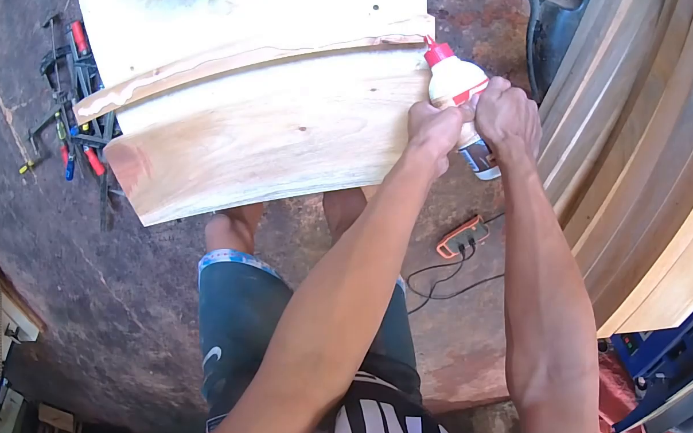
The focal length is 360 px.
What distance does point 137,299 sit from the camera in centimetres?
138.6

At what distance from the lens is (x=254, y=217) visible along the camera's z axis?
0.741m

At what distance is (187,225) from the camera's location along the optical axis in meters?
1.157

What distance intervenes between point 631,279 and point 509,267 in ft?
0.568

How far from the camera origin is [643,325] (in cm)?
34.9

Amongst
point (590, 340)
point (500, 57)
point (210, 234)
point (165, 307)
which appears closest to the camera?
point (590, 340)

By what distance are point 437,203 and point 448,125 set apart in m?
0.828

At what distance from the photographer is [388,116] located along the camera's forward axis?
49.1 centimetres

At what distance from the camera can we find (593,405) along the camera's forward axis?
0.193 m

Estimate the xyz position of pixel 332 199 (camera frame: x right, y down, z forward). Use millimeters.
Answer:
(-30, -37, 754)

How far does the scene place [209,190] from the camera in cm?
55.4

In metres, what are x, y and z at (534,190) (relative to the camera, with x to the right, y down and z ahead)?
(0.185, -0.031, 0.317)

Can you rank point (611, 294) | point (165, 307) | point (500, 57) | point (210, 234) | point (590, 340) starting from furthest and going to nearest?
point (165, 307) > point (500, 57) > point (210, 234) > point (611, 294) > point (590, 340)

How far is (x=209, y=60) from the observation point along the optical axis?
41.9 cm

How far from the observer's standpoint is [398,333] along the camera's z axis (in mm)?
508

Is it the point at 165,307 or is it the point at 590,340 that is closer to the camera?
the point at 590,340

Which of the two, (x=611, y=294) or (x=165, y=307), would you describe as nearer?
(x=611, y=294)

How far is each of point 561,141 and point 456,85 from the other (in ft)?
0.600

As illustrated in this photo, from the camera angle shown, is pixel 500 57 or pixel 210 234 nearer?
pixel 210 234

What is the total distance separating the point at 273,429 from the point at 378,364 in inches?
11.41

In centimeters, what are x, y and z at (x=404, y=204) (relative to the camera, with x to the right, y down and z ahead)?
(5.7, -1.2, 34.4)

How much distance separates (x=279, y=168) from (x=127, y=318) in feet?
4.817

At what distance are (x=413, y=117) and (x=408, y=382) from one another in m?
0.359
